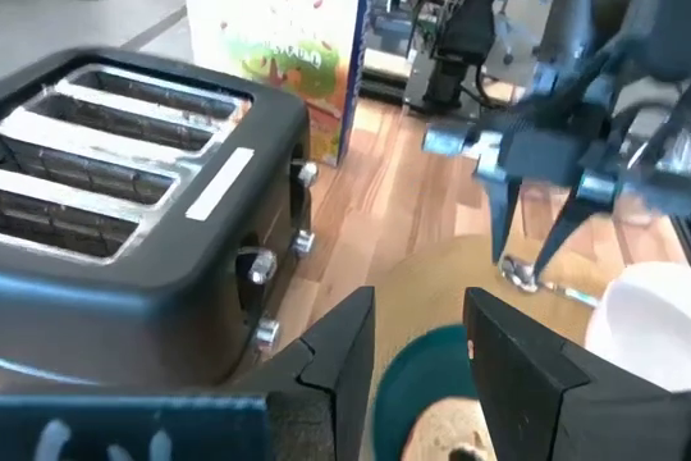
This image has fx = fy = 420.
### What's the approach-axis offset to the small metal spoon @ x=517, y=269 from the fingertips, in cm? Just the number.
33.0

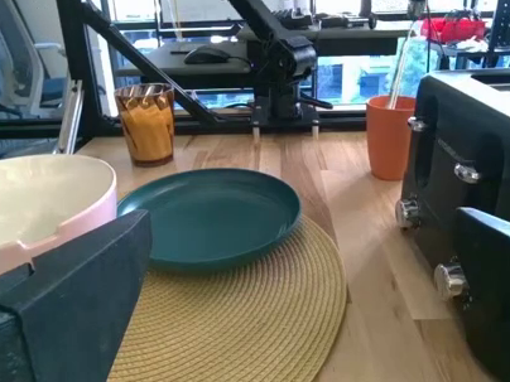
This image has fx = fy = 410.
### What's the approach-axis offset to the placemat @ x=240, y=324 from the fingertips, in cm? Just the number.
15.6

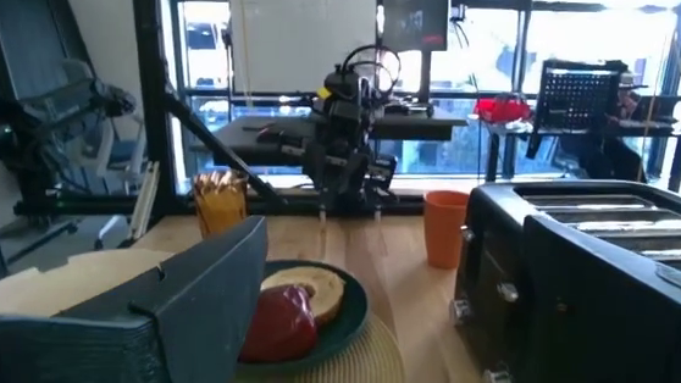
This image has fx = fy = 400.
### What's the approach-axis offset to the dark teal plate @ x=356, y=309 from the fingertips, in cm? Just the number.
27.5

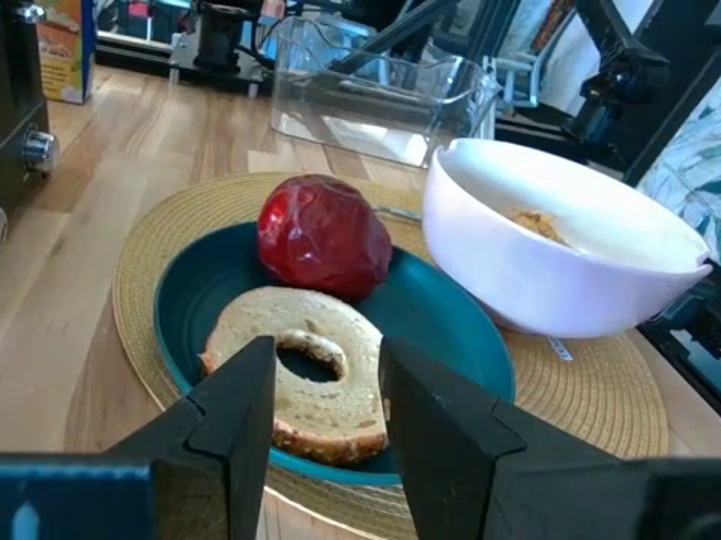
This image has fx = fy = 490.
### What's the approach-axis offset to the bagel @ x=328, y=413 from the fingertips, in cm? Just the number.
9.2

